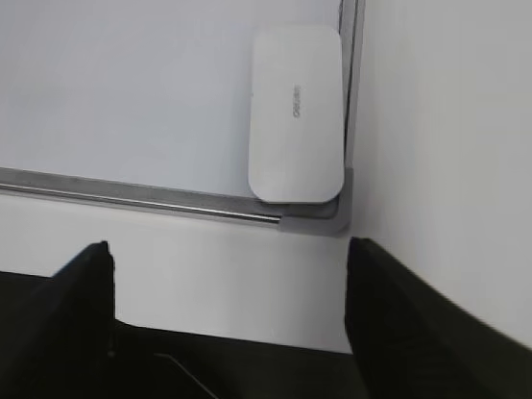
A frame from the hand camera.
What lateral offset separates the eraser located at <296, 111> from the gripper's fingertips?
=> 5 centimeters to the right
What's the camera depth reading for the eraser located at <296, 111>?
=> 31 centimeters
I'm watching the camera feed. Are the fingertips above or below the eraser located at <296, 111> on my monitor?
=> below
